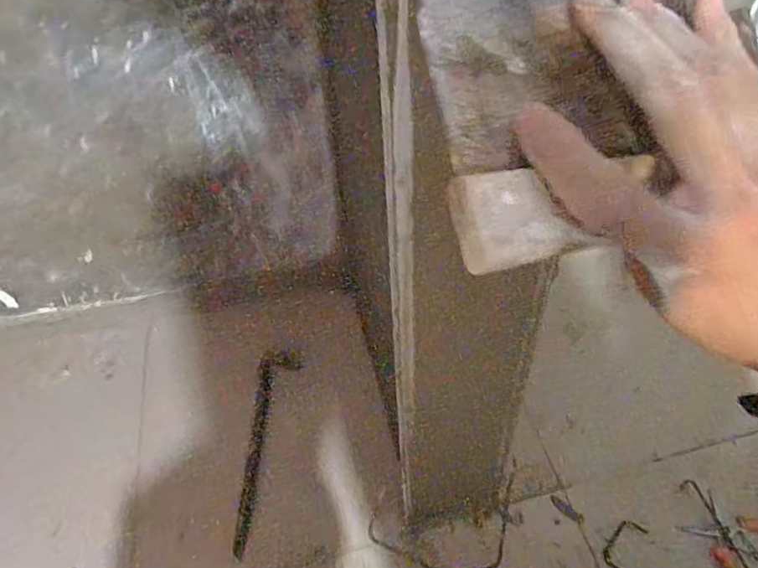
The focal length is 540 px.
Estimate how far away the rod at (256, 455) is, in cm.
84.4
